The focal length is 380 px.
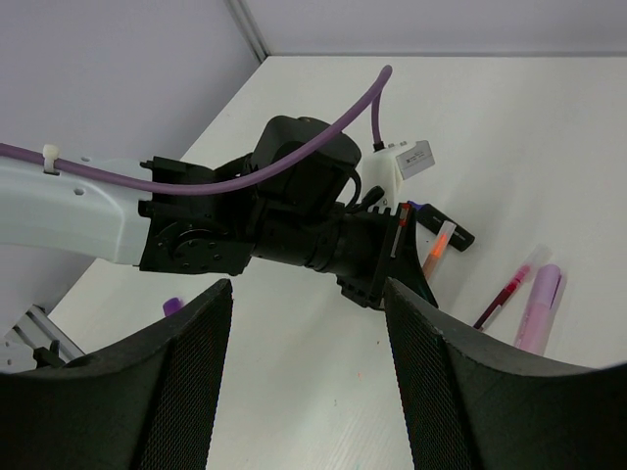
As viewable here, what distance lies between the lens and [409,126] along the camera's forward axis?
1.922ft

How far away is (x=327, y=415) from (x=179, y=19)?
2.497 ft

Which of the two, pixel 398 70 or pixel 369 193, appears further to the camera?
pixel 398 70

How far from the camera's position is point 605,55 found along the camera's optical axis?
0.540m

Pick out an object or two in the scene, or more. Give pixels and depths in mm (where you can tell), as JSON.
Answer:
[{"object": "pale pink-lilac marker", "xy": [539, 308], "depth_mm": 360}, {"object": "light purple cap", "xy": [172, 305]}, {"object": "dark navy pen", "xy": [459, 235], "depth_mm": 439}, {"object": "slim pink-red pen", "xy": [505, 294], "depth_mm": 390}]

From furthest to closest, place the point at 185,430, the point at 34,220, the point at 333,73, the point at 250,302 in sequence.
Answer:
the point at 333,73
the point at 250,302
the point at 34,220
the point at 185,430

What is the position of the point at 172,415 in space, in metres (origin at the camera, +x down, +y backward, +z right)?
(0.041, -0.086, -0.031)

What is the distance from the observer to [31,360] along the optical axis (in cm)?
39.0

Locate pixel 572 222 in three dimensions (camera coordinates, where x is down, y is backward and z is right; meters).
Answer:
(-0.014, -0.412, 0.283)

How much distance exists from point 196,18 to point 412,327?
0.857 m

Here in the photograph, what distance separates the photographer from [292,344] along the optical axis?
17.87 inches

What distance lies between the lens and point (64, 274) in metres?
0.711

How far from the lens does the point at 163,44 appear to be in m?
0.737

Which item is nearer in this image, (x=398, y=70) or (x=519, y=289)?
(x=519, y=289)

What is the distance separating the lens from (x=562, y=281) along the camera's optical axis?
38.3 centimetres

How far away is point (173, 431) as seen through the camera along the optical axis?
0.086 meters

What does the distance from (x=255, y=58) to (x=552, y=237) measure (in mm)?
770

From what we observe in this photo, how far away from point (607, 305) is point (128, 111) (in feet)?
2.573
